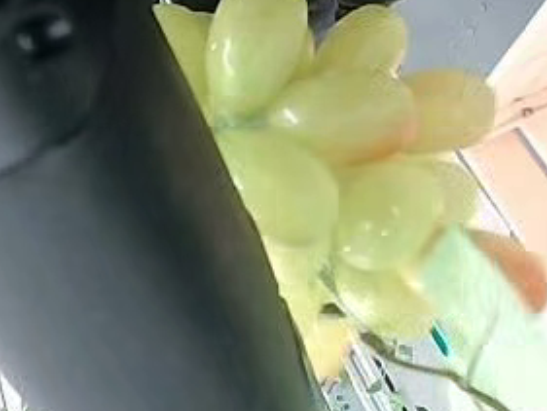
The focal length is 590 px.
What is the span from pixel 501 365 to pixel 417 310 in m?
0.016

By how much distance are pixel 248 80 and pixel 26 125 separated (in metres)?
0.059

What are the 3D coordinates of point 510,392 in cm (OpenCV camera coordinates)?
(3.9, 3.0, 10.7)

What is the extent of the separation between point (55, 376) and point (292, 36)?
7.0 cm

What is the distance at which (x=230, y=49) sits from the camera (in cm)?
10.0

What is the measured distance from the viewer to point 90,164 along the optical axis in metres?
0.049

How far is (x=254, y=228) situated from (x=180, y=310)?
16mm

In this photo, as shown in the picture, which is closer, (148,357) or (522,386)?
(148,357)

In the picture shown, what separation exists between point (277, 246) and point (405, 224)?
2.1cm

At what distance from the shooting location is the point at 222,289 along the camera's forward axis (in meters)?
0.061

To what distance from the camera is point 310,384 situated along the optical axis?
80 mm

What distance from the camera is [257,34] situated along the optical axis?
3.92 inches

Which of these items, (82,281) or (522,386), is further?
(522,386)

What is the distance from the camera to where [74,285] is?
5.3cm

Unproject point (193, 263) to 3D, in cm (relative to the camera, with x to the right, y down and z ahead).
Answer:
(-0.8, 0.6, 5.8)

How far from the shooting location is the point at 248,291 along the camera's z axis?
65mm

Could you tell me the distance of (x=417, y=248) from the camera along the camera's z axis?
0.333 ft

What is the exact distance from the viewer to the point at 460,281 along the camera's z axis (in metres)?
0.102

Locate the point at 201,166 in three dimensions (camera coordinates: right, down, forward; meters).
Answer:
(-0.007, -0.004, 0.058)

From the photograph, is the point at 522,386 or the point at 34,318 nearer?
the point at 34,318

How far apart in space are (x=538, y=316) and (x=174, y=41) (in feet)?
0.272
